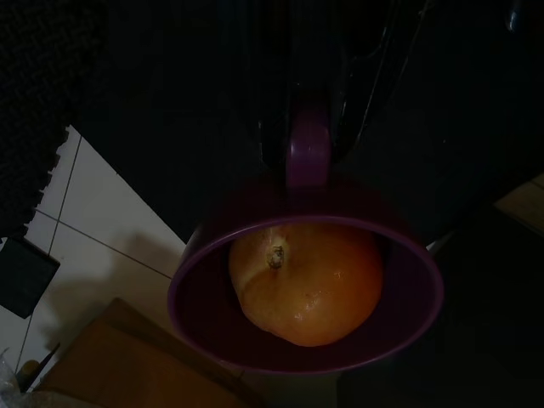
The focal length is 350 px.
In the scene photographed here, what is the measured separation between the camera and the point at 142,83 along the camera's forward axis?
0.479 meters

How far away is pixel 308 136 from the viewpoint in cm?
7.3

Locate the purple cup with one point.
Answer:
[306, 280]

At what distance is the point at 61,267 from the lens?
767 millimetres

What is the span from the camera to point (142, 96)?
0.490 m

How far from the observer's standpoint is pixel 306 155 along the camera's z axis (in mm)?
75

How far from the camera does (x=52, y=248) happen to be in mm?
748
